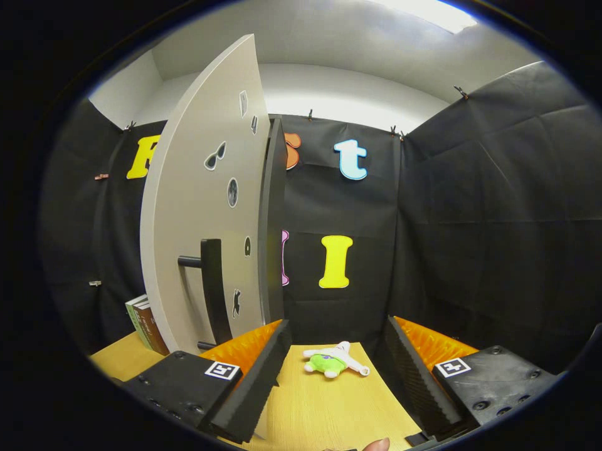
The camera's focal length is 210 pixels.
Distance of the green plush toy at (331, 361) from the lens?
About 517 mm
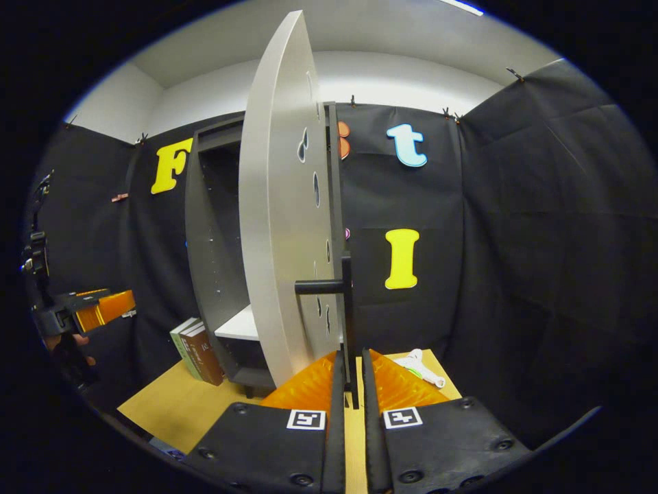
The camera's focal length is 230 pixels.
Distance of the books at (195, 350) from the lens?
About 530 mm
